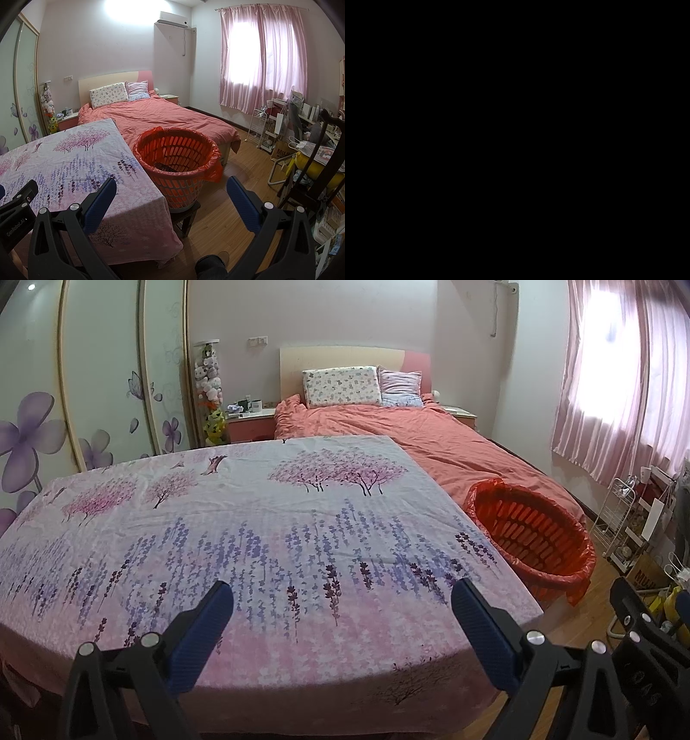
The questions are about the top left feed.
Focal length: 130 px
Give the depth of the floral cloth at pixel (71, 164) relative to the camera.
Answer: 0.308 meters
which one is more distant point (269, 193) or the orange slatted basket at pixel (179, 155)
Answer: Point (269, 193)
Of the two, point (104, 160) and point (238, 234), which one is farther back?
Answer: Point (238, 234)
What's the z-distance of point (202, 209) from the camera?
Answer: 0.932 meters
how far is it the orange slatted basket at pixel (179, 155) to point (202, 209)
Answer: 0.629 meters
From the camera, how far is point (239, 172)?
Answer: 1.327 meters
